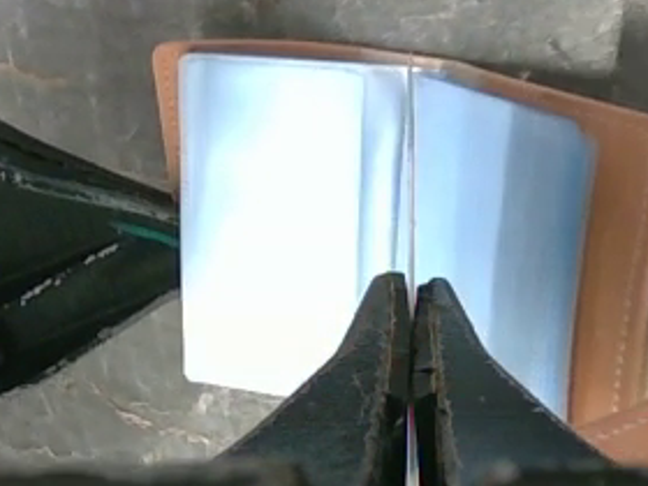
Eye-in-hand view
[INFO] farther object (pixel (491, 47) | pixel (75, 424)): pixel (75, 424)
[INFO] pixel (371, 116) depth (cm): 23.0
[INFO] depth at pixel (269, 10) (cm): 25.7
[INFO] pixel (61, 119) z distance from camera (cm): 32.4
